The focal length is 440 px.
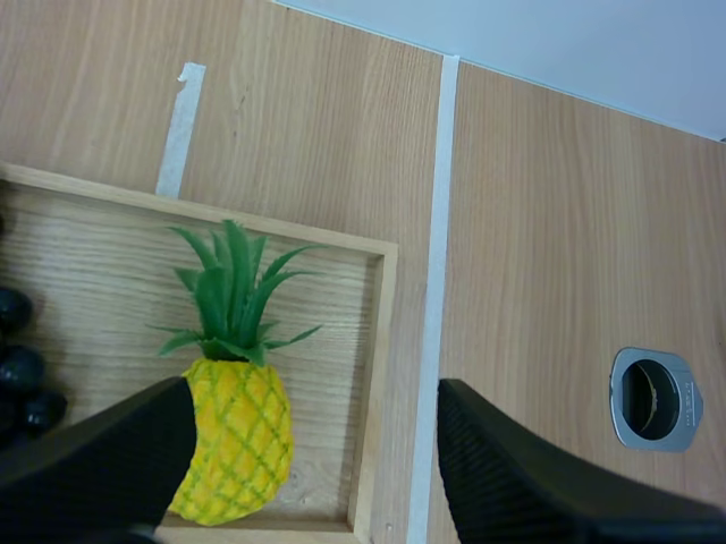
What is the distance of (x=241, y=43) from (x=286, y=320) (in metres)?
0.174

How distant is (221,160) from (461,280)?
16.4cm

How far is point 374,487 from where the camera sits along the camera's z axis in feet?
0.808

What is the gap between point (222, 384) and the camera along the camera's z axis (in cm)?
17.8

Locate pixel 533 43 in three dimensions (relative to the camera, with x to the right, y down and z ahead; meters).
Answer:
(0.113, -0.157, 0.294)

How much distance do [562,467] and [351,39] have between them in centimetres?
29.6

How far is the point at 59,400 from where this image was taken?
194mm

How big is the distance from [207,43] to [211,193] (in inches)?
3.76

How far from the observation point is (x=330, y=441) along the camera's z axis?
0.774ft

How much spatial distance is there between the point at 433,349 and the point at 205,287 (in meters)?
0.147

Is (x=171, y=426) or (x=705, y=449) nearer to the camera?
(x=171, y=426)

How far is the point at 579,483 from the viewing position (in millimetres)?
63

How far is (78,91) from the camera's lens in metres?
0.239

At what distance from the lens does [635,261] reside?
32.6 centimetres

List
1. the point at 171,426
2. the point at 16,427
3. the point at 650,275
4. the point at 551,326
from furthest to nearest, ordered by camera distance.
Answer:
the point at 650,275, the point at 551,326, the point at 16,427, the point at 171,426

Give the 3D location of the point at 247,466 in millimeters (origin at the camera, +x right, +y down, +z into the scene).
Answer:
(-46, 74, 171)

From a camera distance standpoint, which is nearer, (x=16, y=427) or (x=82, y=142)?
(x=16, y=427)

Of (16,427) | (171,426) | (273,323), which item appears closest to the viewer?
(171,426)

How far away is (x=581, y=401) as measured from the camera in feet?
0.961

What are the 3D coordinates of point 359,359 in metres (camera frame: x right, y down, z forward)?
(-0.004, 0.047, 0.247)

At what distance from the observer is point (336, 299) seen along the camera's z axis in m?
0.250

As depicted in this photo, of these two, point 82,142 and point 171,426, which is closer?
point 171,426

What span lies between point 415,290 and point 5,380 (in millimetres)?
205
